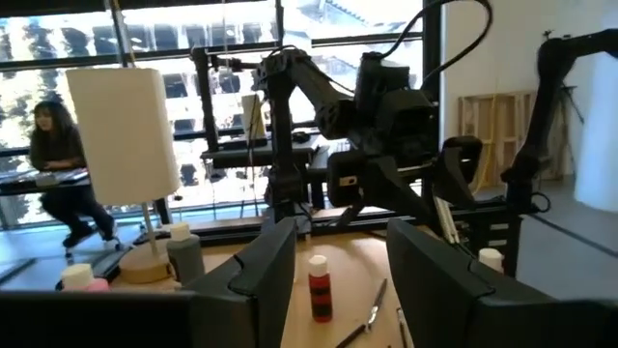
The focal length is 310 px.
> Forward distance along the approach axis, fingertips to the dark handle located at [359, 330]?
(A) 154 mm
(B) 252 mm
B
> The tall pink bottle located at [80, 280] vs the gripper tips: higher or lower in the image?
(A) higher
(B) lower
B
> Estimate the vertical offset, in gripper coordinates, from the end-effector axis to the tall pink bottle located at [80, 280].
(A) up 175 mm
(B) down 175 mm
B
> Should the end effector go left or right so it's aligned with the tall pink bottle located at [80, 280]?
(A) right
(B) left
B
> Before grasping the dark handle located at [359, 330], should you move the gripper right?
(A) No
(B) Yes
B
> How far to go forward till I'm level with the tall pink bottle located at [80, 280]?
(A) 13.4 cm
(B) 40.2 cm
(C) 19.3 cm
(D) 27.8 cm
C
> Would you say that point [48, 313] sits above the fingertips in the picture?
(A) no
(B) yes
A
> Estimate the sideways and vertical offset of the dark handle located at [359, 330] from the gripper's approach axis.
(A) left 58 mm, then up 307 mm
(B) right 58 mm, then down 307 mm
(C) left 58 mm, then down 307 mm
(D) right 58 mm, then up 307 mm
B
